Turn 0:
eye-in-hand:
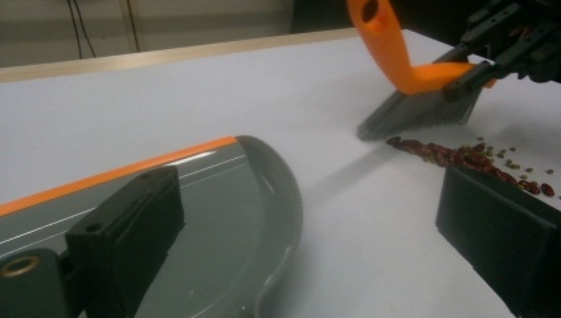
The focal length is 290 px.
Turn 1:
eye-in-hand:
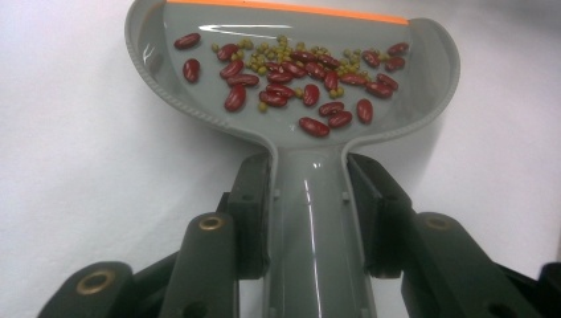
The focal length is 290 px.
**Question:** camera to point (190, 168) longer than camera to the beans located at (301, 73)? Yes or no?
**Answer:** No

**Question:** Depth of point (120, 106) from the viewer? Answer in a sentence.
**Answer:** The distance from the camera to point (120, 106) is 16.0 cm.

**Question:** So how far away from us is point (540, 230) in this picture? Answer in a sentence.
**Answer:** The estimated depth of point (540, 230) from the camera is 14.2 cm.

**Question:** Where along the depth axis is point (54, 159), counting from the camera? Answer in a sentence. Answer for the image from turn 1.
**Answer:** Measured from the camera, point (54, 159) is 13.9 cm away.

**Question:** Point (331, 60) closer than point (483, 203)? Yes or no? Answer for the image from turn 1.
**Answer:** No

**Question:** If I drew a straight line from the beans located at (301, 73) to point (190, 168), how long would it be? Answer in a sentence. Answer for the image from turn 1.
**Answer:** The distance separating the beans located at (301, 73) and point (190, 168) is roughly 9.2 cm.

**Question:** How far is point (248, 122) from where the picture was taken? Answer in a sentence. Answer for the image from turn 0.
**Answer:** Seen from the camera, point (248, 122) lies at a depth of 28.4 cm.

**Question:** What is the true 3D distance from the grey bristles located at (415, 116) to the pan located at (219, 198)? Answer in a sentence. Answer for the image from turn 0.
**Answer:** A string stretched from the grey bristles located at (415, 116) to the pan located at (219, 198) would measure 21.8 cm.

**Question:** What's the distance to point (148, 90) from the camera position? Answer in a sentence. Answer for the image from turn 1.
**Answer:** The depth at point (148, 90) is 16.9 cm.

